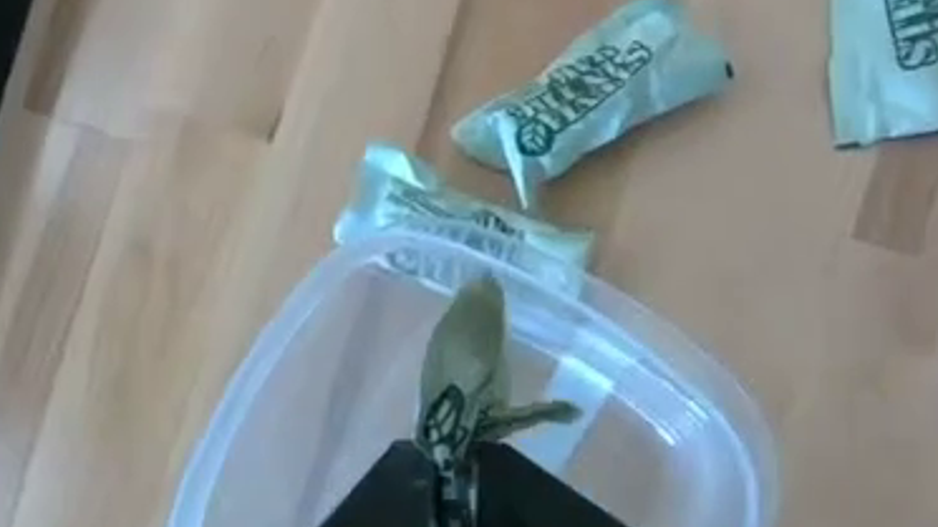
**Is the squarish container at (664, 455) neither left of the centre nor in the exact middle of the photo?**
yes

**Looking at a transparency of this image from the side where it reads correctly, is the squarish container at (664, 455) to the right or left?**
right

